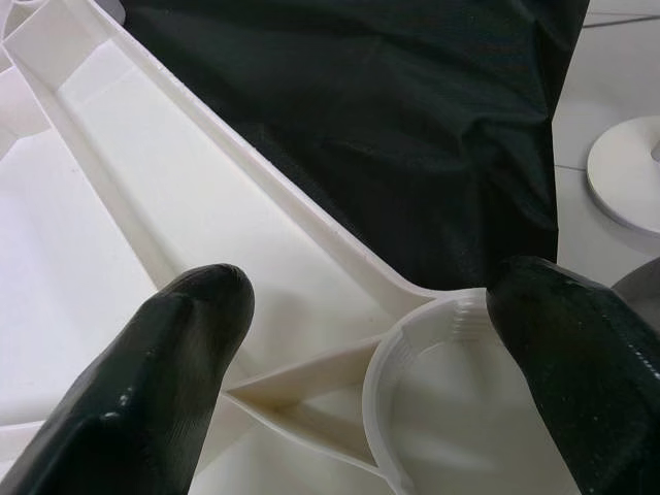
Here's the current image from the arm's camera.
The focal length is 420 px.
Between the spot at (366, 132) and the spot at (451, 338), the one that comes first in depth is the spot at (451, 338).
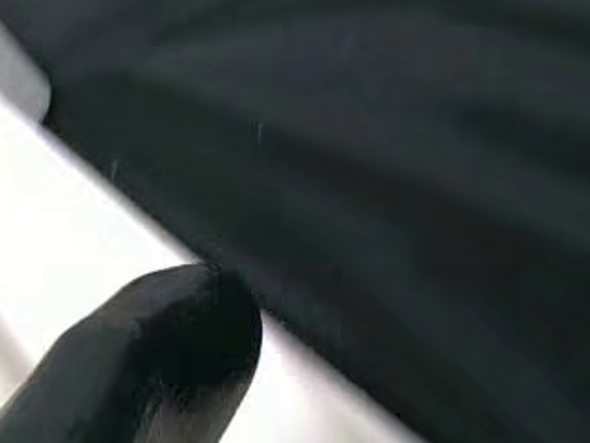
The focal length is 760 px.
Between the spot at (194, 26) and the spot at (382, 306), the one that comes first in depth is the spot at (382, 306).
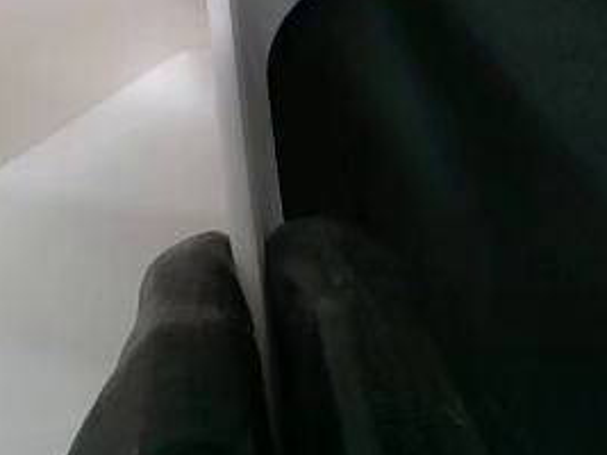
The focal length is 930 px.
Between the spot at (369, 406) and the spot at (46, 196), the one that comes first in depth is the spot at (369, 406).
